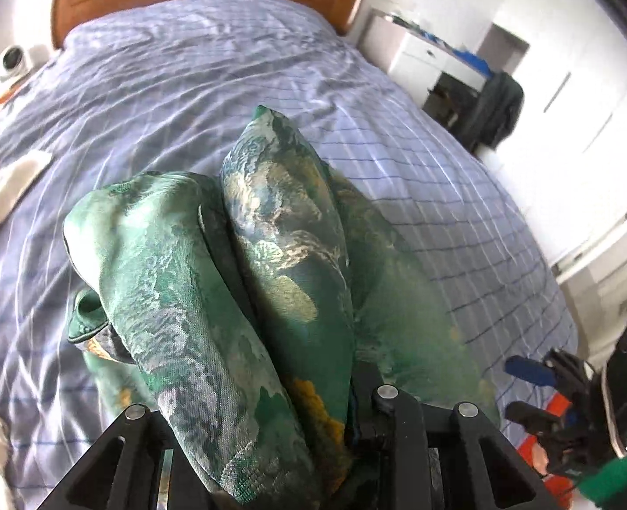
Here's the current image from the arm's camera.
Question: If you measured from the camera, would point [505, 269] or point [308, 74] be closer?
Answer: point [505, 269]

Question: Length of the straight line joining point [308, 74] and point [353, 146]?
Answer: 37 centimeters

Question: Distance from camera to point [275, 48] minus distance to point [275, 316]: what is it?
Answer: 67 centimeters

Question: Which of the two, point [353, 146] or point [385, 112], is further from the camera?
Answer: point [385, 112]

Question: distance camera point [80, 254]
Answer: 8 centimeters

